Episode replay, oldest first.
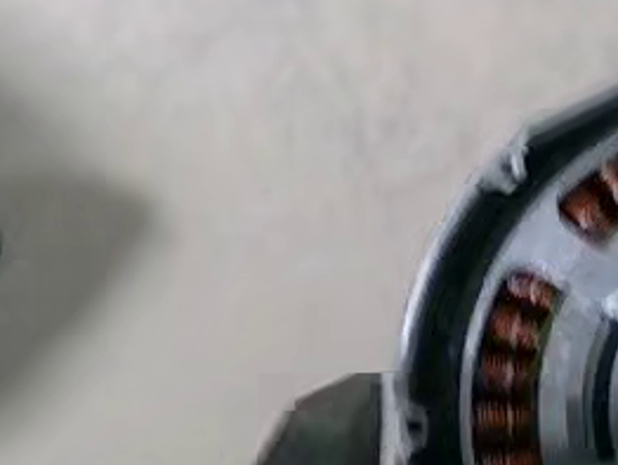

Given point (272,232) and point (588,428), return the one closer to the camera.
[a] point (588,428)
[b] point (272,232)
a
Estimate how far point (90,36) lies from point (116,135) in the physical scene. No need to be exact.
2 cm
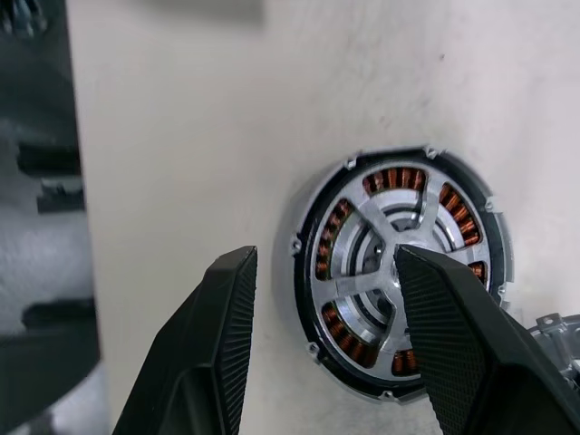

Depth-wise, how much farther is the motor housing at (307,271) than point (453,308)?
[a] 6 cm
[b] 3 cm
a
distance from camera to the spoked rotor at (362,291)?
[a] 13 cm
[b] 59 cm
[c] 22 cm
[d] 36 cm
a
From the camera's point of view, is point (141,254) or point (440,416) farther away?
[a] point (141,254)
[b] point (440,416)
a
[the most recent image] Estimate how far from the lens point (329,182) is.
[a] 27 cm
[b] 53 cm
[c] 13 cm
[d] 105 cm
c
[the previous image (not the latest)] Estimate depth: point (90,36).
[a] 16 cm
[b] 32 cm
a
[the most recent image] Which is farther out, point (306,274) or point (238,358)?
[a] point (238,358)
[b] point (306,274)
b
